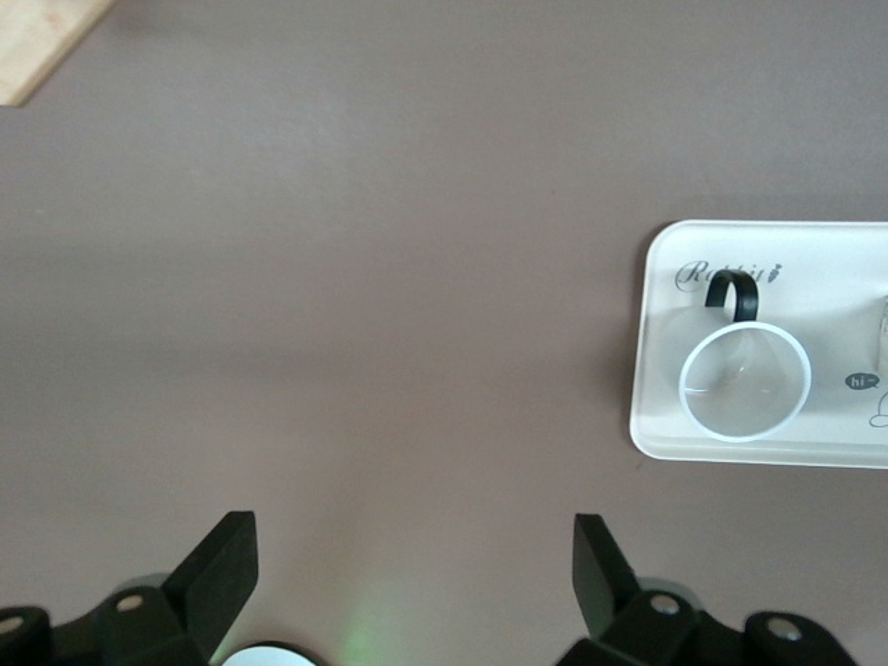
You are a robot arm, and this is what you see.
Sideways adjustment for the handle at (x=744, y=285), in millimeters? Just the number. Positive means right.

230

How far must I push the gripper forward so the fingertips line up with the cup at (x=738, y=373), in millimeters? Just the number.

320

Estimate the camera's range to the handle at (x=744, y=285). (in millimeters) Just the number.

397

Operator check: the cup at (x=738, y=373) left or right of TCP?

right

camera image wise should i go up or down to be aiming at the handle at (x=744, y=285)

up

